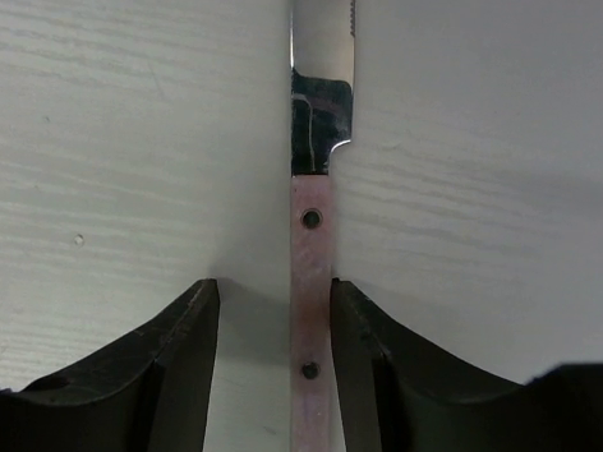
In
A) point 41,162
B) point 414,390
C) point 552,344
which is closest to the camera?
point 414,390

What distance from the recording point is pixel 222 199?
0.14 metres

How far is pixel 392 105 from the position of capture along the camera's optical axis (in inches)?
5.68

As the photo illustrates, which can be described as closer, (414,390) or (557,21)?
(414,390)

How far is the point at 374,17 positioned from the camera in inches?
5.49

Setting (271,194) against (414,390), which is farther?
(271,194)

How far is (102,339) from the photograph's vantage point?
5.90 inches

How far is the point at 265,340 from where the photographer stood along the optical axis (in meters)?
0.15

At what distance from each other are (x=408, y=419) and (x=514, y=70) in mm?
120

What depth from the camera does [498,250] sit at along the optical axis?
0.15 metres

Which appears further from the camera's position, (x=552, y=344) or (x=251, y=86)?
(x=552, y=344)

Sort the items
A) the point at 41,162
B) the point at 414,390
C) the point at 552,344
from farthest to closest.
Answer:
the point at 552,344 > the point at 41,162 > the point at 414,390

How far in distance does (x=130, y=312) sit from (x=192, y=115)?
0.06 m

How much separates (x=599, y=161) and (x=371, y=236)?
0.07 meters

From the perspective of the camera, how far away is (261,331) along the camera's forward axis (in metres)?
0.15

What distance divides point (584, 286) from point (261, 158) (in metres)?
0.11

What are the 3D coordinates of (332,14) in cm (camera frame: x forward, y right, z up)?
(13.7, 0.8, 5.8)

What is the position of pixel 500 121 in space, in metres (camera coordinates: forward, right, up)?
(0.148, 0.057, 0.030)

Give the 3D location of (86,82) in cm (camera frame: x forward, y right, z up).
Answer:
(13.6, -6.0, 4.0)

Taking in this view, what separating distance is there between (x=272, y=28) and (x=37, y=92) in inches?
2.68

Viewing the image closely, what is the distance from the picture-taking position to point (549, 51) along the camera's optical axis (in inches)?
5.73

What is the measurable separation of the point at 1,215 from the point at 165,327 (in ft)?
0.25

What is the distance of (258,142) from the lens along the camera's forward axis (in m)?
0.14
